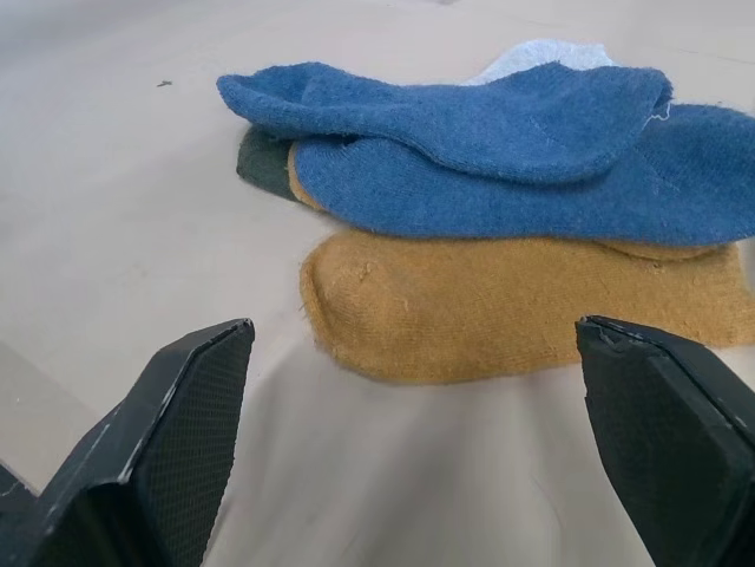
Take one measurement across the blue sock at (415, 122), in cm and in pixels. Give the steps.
Actual size: about 14.6 cm
Endpoints: (254, 122), (645, 122)
Size in pixels = 645 - 254 = 391 px
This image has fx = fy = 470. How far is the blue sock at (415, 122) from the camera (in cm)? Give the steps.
Depth = focal length * actual size / size in pixels = 470 * 14.6 / 391 = 17.5 cm
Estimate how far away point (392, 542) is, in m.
0.10
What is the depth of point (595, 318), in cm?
9.5
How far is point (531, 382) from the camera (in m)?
0.13
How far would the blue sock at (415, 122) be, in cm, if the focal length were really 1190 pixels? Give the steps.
Depth = focal length * actual size / size in pixels = 1190 * 14.6 / 391 = 44.4 cm
